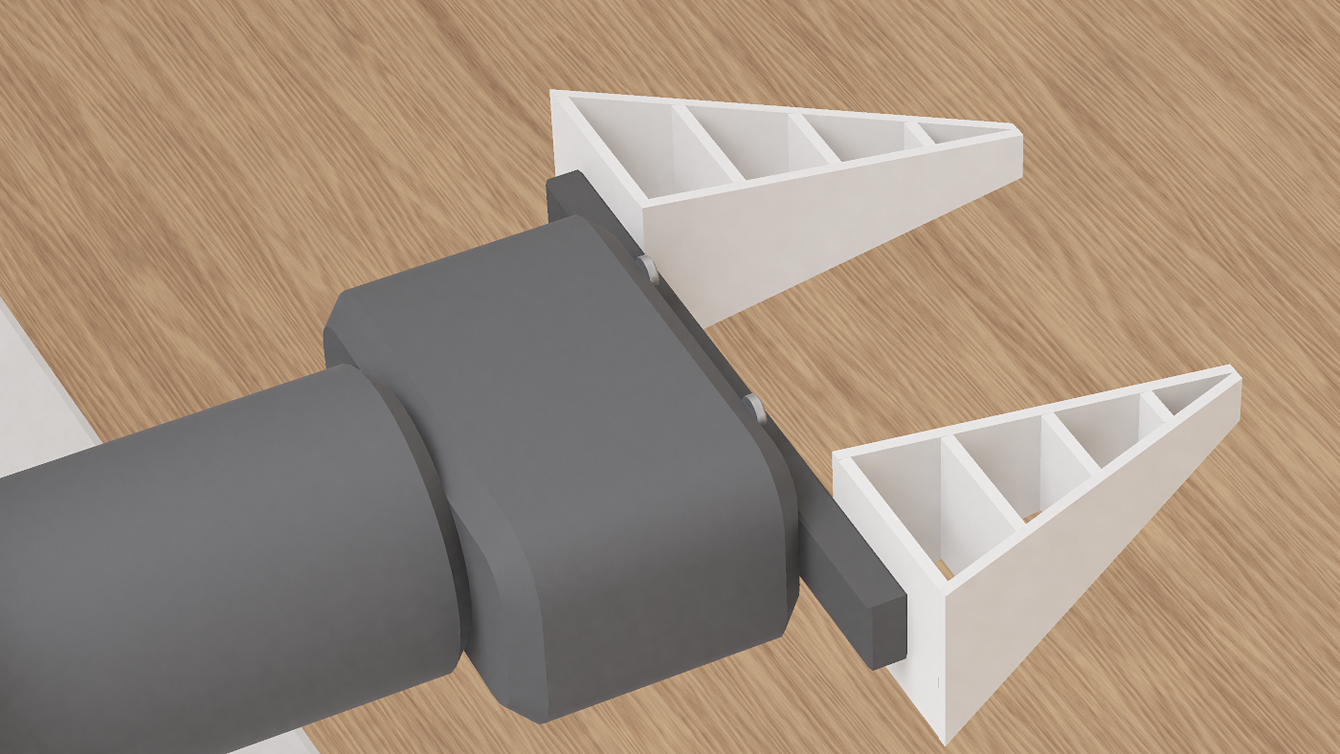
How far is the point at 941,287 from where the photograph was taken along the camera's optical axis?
83.25 inches

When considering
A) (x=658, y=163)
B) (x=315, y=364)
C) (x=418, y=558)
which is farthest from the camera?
(x=315, y=364)

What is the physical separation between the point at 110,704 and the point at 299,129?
161.3 centimetres

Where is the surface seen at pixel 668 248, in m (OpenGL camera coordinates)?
(0.000, 0.019, -0.671)

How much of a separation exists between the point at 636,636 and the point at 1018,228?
1532 millimetres

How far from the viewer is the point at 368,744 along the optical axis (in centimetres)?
194.6

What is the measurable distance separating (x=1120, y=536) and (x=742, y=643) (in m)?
0.054

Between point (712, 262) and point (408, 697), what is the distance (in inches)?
51.21

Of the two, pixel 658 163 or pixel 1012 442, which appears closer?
pixel 1012 442

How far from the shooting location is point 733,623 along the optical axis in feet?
2.054

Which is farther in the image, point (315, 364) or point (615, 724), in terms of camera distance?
point (315, 364)

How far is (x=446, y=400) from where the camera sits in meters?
0.628

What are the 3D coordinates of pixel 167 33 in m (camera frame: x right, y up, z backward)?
(-0.245, 0.168, -2.255)

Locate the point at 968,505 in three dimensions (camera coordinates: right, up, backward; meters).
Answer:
(0.040, -0.017, -0.626)

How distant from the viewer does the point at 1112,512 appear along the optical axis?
0.630 metres

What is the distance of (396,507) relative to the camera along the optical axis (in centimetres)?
61.3

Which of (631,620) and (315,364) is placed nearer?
(631,620)

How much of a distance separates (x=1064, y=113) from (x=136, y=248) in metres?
0.442

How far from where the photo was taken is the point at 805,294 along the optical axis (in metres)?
2.115

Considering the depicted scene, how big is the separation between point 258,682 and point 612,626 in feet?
0.156

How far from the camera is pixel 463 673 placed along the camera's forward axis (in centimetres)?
197.0

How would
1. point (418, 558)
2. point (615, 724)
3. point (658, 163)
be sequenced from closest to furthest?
point (418, 558) → point (658, 163) → point (615, 724)

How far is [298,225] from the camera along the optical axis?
2160 mm
